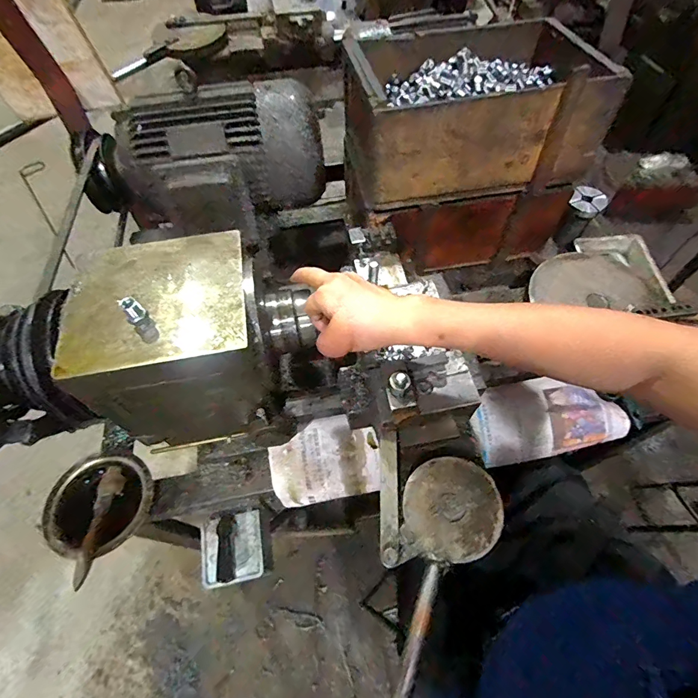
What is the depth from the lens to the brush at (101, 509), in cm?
51.6
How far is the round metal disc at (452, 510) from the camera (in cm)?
40.5
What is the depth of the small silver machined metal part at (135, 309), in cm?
36.0
